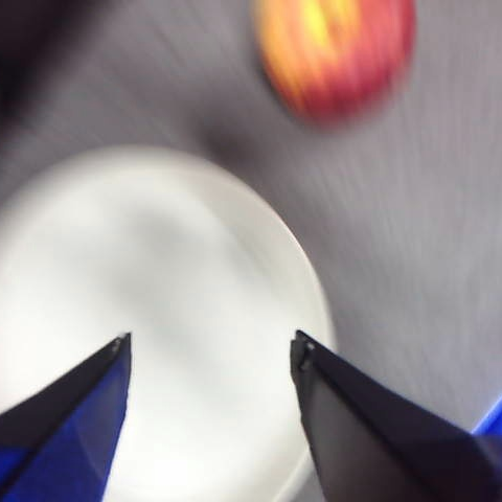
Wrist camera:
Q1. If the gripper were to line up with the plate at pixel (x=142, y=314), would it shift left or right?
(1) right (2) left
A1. 2

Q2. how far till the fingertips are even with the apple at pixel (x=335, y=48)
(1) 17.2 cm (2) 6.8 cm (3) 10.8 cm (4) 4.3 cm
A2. 3

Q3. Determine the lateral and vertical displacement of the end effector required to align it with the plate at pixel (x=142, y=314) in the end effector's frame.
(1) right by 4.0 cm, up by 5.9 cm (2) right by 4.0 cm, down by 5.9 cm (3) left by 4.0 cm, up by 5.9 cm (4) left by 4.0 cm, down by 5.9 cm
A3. 4

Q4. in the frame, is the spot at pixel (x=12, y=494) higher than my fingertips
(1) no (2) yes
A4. 1

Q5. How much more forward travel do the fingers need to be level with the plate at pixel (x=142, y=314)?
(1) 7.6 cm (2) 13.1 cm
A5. 2

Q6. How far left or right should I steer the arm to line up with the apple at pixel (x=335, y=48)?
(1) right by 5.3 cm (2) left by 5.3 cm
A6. 1

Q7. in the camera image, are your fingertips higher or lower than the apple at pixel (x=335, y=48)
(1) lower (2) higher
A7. 1

